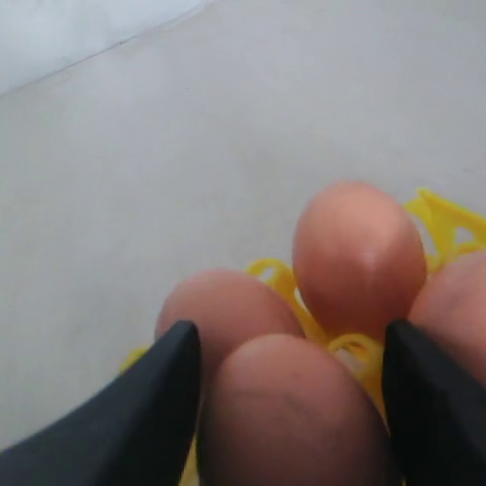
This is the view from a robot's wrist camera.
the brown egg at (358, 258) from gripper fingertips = 3 centimeters
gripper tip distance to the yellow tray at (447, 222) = 14 centimeters
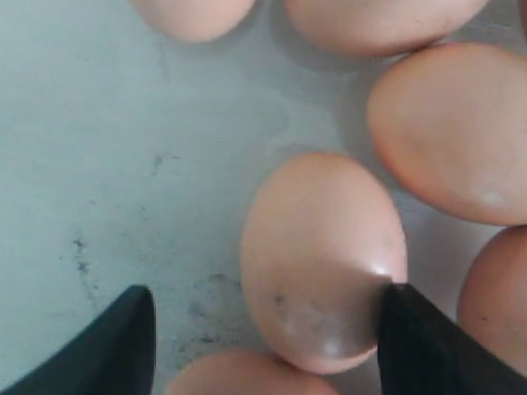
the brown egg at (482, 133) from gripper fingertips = 7 centimeters
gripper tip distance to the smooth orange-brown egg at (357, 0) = 8 centimeters
